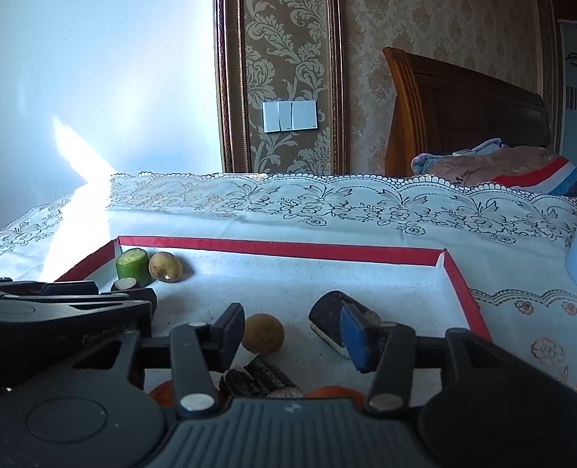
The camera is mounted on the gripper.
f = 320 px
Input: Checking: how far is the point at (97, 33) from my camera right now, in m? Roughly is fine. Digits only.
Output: 0.63
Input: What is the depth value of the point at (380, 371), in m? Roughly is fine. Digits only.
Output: 0.07
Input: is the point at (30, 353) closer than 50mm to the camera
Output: No.
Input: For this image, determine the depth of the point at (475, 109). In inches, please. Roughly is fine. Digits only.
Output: 48
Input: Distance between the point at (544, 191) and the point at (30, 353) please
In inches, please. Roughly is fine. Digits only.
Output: 57
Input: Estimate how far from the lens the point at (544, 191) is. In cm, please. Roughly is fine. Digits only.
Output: 99
